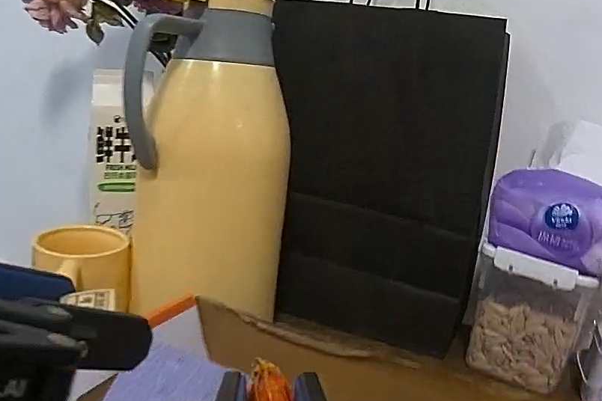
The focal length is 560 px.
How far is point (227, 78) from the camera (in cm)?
44.1
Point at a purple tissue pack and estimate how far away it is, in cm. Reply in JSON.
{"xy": [552, 215], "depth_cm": 42.9}
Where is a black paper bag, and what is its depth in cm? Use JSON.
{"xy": [394, 97], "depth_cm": 50.5}
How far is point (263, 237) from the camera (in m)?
0.49
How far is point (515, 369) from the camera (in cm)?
47.9
